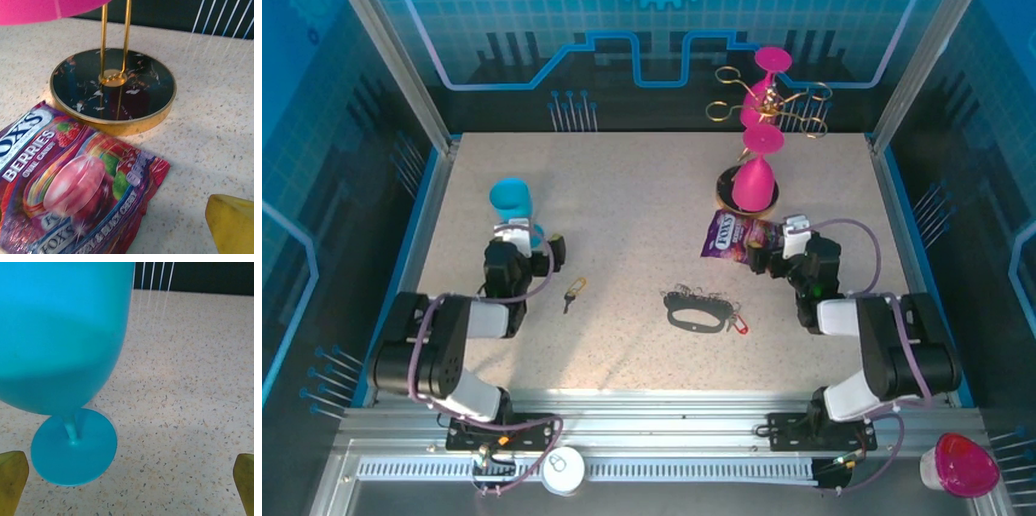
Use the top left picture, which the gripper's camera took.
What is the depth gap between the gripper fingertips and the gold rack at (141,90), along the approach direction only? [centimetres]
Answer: 16.7 centimetres.
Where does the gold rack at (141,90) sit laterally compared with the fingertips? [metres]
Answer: Right by 0.046 metres.
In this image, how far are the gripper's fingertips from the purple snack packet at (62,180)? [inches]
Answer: 2.6 inches.
